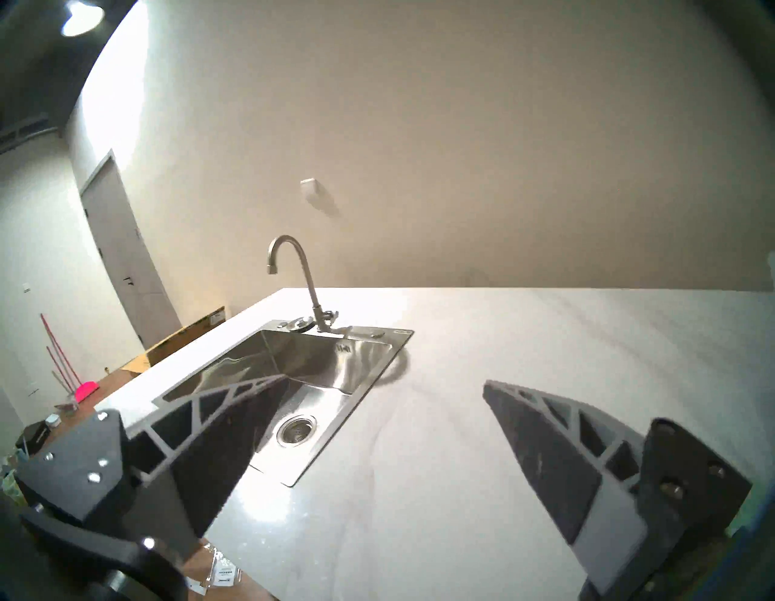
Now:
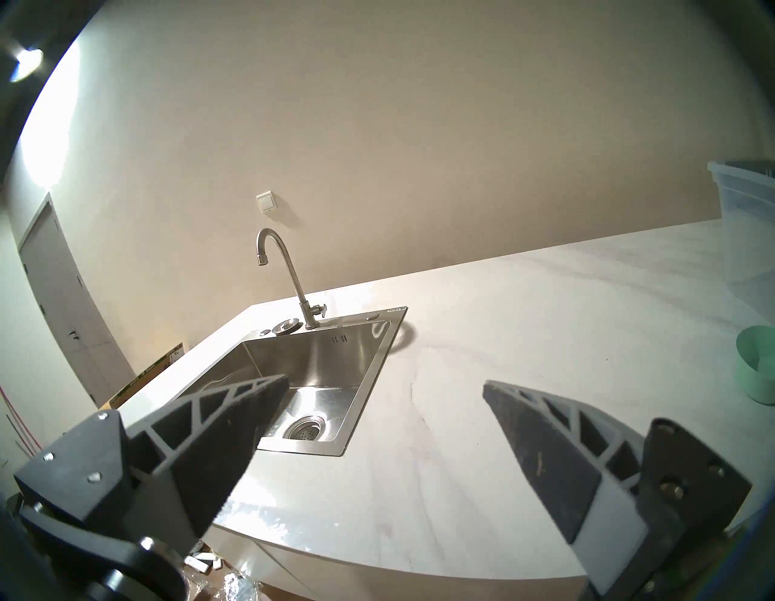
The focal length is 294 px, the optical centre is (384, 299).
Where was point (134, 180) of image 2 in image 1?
[190, 149]
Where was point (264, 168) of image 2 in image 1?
[309, 155]
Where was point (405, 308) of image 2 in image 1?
[410, 332]
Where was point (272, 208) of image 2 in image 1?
[314, 195]
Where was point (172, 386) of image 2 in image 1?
[191, 362]
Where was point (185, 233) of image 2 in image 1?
[233, 206]
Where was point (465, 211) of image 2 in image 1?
[508, 225]
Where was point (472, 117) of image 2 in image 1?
[529, 123]
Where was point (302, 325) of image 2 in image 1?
[314, 326]
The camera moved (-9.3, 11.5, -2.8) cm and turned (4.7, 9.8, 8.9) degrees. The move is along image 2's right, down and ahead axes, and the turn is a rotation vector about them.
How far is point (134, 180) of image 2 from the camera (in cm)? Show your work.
Same point in image 1: (190, 149)
Lens distortion: too large to triangulate
Estimated depth: about 135.3 cm
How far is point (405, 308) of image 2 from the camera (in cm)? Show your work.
Same point in image 1: (410, 332)
Lens distortion: small
Without the rotation = (410, 332) rotated by (-4.7, -9.8, -8.9) degrees = (367, 356)
Shift in y = 356 - 308 = 48 px
Pixels from centre = 356 - 299 = 57 px
Depth = (focal length * move down - pixels from centre * move ahead) / shift = (294 * 11.5 - 57 * (-2.8)) / 48 = (3381 - (-159.6)) / 48 = 3540.6 / 48 = 73.8 cm
